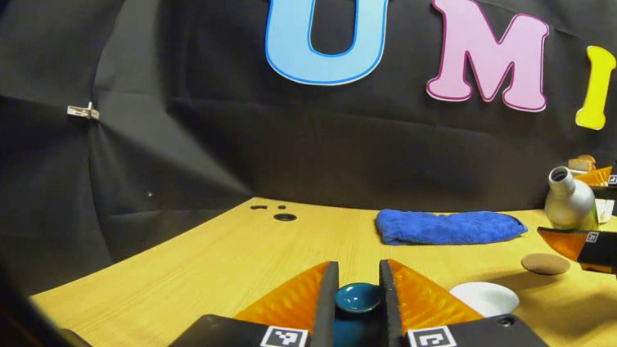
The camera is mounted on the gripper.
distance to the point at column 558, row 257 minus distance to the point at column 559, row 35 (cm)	-9.6
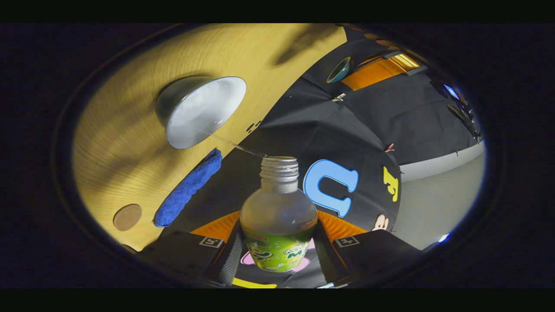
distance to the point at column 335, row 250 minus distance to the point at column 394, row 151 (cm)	-51.6
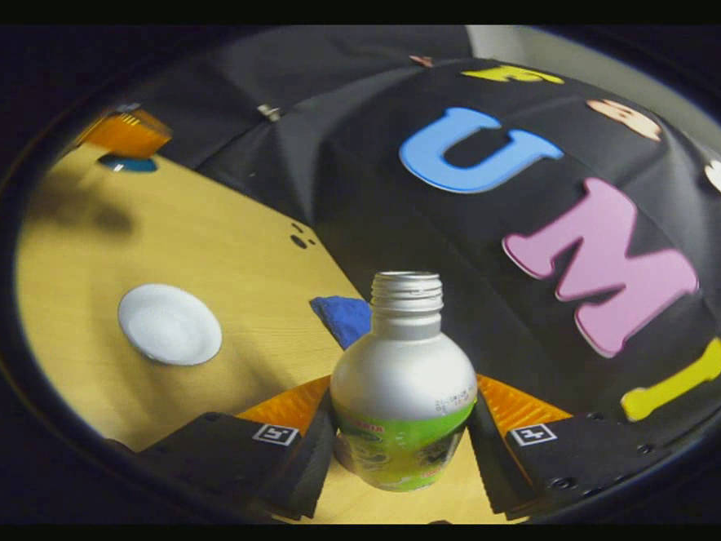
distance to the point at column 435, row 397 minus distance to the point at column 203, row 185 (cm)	-37.4
